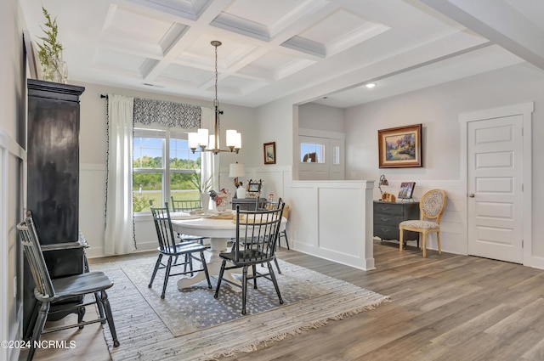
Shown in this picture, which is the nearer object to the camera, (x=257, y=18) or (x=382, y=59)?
(x=257, y=18)

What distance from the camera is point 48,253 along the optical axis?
2365 mm

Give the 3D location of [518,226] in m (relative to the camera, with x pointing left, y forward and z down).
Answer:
(-3.33, 4.30, 0.62)

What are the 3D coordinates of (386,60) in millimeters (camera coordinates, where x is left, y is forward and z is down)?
(-1362, 3791, -1427)

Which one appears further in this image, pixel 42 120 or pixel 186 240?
pixel 186 240

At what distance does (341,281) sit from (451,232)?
8.30 feet

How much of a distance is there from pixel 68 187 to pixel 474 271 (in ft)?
14.8

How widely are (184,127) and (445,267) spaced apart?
4500 millimetres

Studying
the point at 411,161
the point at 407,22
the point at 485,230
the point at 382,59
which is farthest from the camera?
the point at 411,161

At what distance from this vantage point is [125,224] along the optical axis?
15.9 feet

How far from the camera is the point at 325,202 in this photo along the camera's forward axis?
466 cm

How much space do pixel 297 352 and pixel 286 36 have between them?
2.84m

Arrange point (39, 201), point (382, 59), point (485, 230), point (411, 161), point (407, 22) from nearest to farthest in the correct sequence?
point (39, 201)
point (407, 22)
point (382, 59)
point (485, 230)
point (411, 161)

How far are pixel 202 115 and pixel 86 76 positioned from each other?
1837 mm

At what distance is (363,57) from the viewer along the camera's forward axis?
379 centimetres

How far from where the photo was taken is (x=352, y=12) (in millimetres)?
2771

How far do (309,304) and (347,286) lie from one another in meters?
0.65

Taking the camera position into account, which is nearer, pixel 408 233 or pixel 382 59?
pixel 382 59

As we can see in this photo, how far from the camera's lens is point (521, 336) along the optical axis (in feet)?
7.66

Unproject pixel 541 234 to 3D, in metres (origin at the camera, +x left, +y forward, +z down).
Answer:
(-3.46, 4.08, 0.69)

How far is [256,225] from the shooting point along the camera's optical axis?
302 centimetres

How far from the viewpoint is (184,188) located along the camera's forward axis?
5.56 meters

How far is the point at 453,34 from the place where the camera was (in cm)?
315
